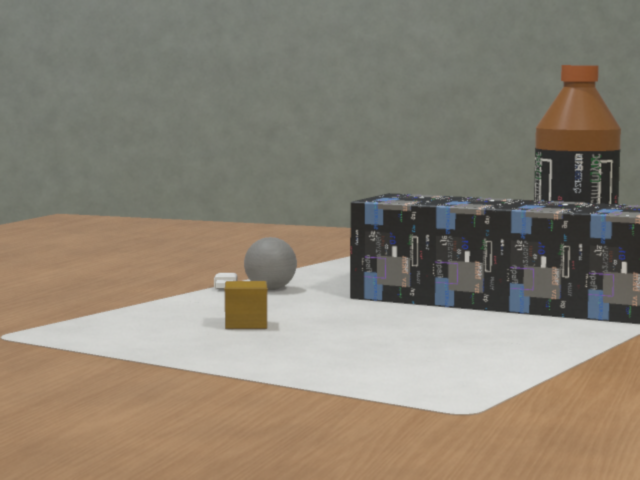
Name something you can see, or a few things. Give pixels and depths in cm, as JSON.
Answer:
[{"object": "ball", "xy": [270, 262], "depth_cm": 95.8}]

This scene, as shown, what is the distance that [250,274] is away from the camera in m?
0.967

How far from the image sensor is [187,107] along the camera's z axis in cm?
439.4

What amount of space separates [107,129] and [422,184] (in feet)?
3.560

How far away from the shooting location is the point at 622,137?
4.354 m

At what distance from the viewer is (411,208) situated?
913mm

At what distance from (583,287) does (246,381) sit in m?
0.276

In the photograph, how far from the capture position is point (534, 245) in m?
0.878

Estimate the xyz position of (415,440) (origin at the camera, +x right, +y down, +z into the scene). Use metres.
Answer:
(0.043, 0.091, 0.590)

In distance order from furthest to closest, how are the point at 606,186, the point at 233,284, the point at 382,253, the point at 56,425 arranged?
the point at 606,186 → the point at 382,253 → the point at 233,284 → the point at 56,425

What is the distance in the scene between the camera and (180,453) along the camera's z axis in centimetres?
56.9

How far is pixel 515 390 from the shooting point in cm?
67.9

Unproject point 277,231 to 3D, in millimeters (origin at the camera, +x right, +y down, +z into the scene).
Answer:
(-44, -9, 1334)

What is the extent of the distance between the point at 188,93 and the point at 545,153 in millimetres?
3414

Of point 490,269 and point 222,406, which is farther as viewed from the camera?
point 490,269

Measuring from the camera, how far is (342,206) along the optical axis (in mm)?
4419

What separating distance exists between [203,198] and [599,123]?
135.64 inches

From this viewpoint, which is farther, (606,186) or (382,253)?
(606,186)
